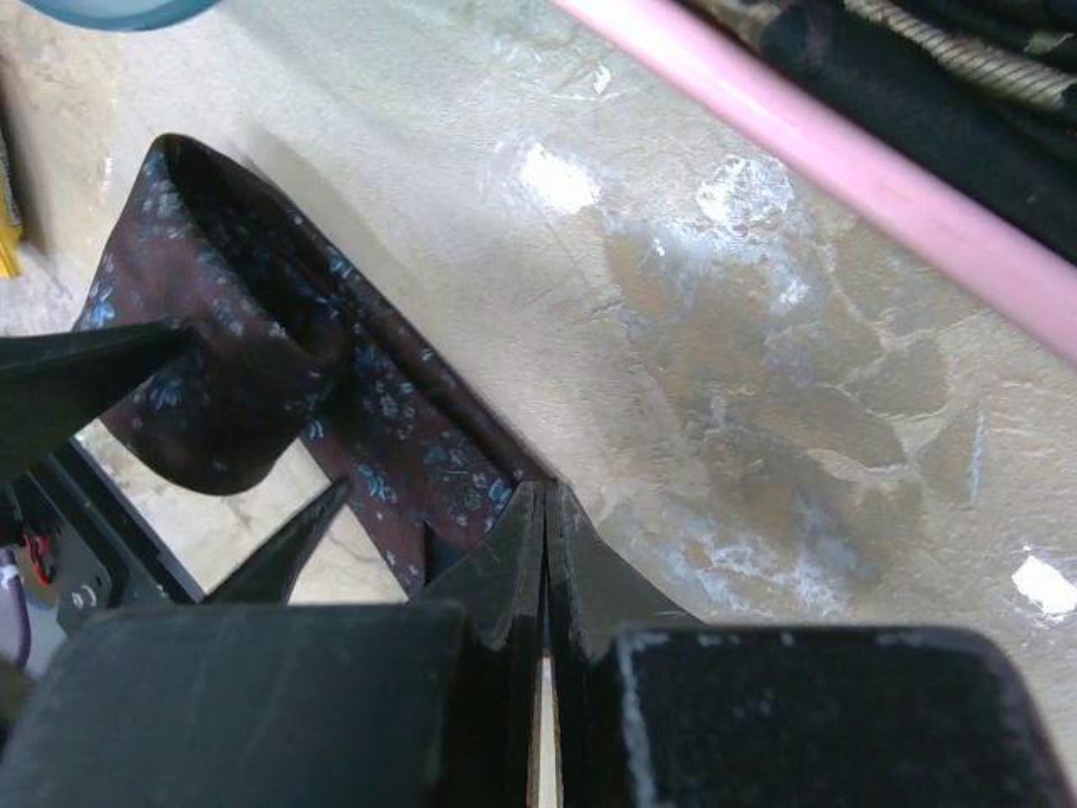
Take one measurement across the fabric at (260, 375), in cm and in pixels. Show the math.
Actual span: about 13.8 cm
Edge pixels: (115, 230), (443, 558)
Span in pixels = sqrt((443 - 115)^2 + (558 - 230)^2) = 464 px
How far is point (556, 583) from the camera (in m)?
0.089
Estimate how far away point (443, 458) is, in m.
0.193
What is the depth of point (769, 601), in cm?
16.7
